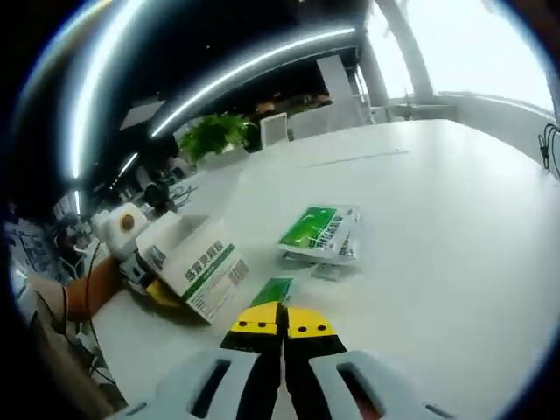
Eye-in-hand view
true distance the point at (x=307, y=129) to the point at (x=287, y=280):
108.9 centimeters.
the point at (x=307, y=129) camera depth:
106.6 centimeters.
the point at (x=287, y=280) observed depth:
16.9 centimeters.
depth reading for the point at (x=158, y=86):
206.3 centimeters.
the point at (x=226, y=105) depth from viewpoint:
385.2 centimeters.
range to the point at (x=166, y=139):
374.3 centimeters.
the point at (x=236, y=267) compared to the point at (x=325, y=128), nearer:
The point at (x=236, y=267).
